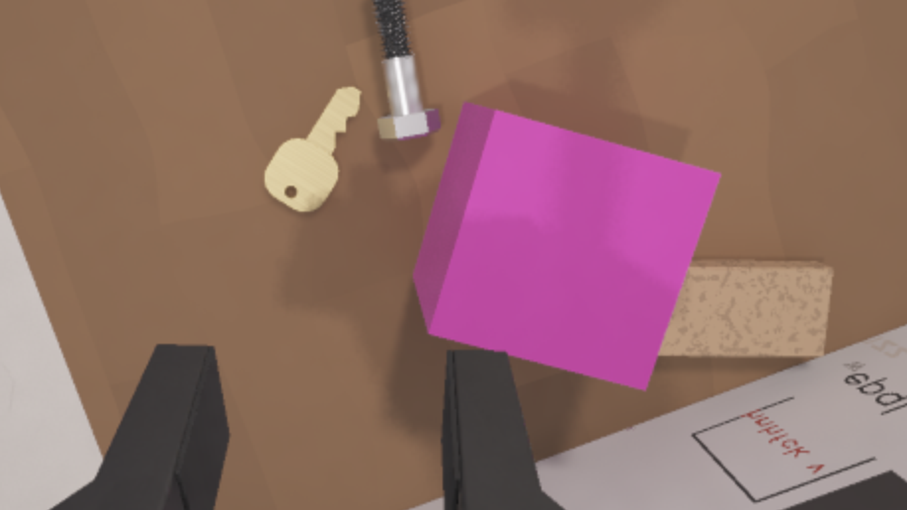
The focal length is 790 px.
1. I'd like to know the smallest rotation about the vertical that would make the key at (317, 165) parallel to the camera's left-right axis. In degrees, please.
approx. 56°
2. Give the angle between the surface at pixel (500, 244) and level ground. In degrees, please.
approx. 0°
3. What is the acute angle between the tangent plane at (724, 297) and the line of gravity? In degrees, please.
approx. 90°
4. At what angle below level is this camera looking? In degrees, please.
approx. 75°
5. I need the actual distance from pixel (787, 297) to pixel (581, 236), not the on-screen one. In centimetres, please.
approx. 9.3 centimeters
